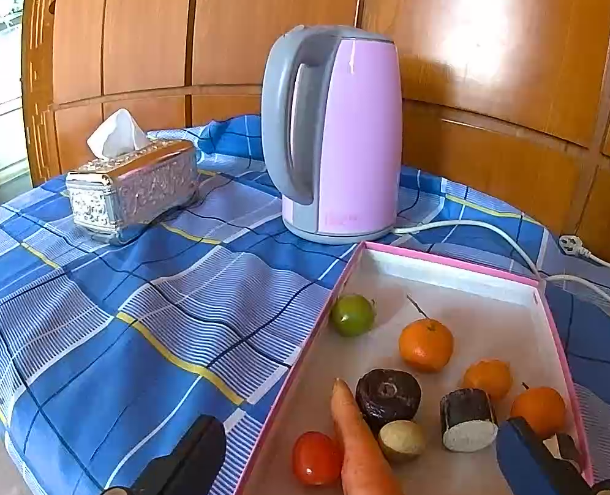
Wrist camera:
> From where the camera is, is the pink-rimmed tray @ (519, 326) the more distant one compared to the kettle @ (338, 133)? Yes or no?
no
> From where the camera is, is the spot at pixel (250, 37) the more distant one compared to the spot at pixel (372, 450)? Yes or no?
yes
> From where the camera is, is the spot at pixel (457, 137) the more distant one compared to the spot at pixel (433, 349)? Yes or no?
yes
